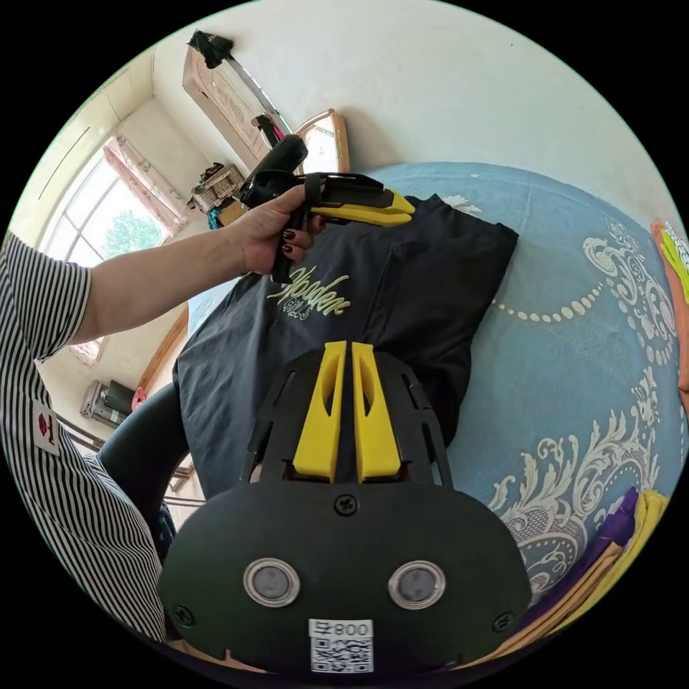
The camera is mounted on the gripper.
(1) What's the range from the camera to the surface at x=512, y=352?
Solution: 8.6 in
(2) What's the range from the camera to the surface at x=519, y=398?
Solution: 7.4 in
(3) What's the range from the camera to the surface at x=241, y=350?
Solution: 18.6 in
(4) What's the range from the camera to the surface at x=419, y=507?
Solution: 1.7 in
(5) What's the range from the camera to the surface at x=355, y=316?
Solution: 14.4 in
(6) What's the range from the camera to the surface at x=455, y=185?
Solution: 18.8 in
